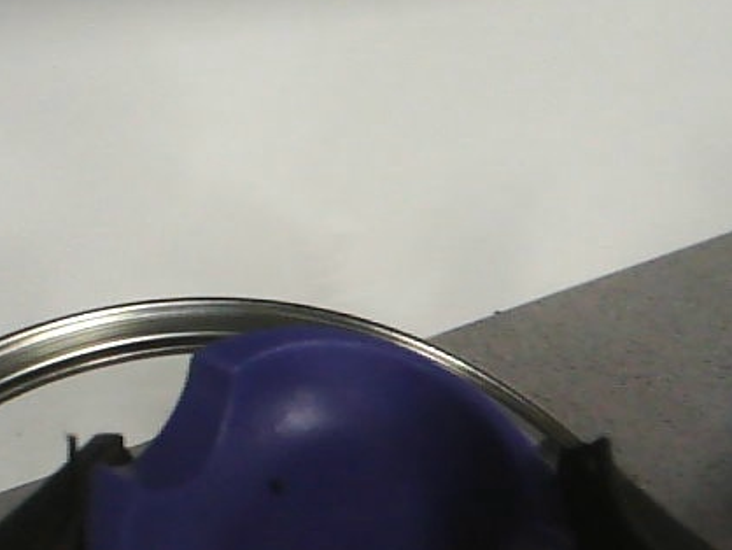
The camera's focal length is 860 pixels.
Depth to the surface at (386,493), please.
Roughly 11.4 centimeters.
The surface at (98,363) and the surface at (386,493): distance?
Roughly 8.3 centimeters.
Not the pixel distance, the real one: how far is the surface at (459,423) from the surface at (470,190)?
Roughly 40.1 centimeters.
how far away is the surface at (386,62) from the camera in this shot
Roughly 42.7 centimeters.
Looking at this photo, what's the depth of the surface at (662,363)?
Roughly 56.6 centimeters.
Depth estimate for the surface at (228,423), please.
Roughly 10.9 centimeters.
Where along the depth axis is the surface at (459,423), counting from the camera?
Roughly 11.8 centimeters.
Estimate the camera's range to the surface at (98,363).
Roughly 17.3 centimeters.
